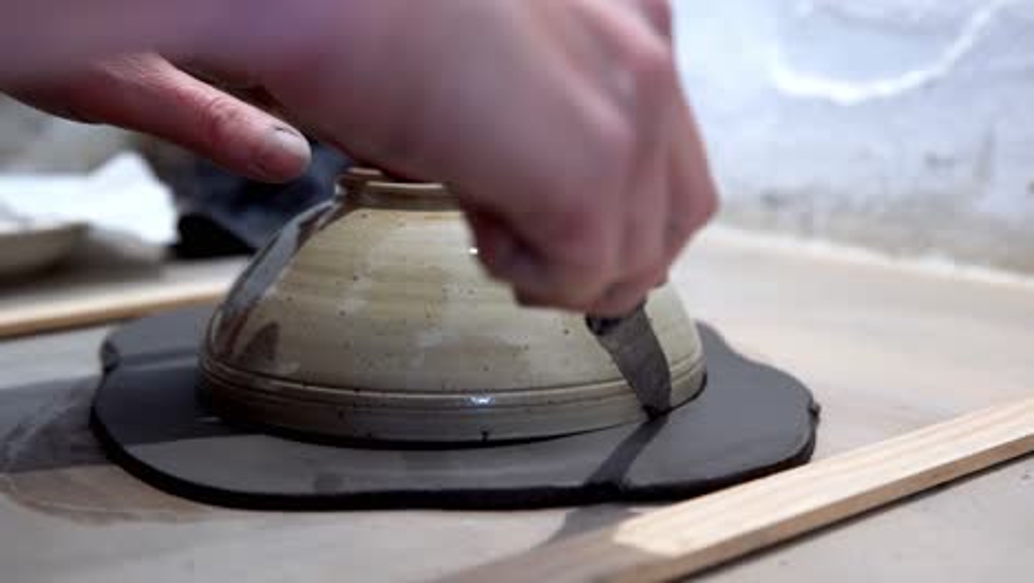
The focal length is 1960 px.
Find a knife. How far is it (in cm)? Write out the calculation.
Position in the image: (637, 356)
Edges: (615, 319), (668, 409)
Span in pixels = √((668 - 615)² + (409 - 319)²) = 104 px
Actual span ≈ 3.3 cm
Depth = focal length · actual span / span in pixels = 1960 · 3.3 / 104 = 62.2 cm
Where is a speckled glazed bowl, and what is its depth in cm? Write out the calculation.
Position in the image: (414, 334)
Edges: (219, 308), (701, 378)
Span in pixels = √((701 - 219)² + (378 - 308)²) = 487 px
Actual span ≈ 15.4 cm
Depth = focal length · actual span / span in pixels = 1960 · 15.4 / 487 = 62.0 cm
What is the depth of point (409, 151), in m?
0.459
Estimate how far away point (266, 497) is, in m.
0.571
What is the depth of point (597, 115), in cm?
45.6
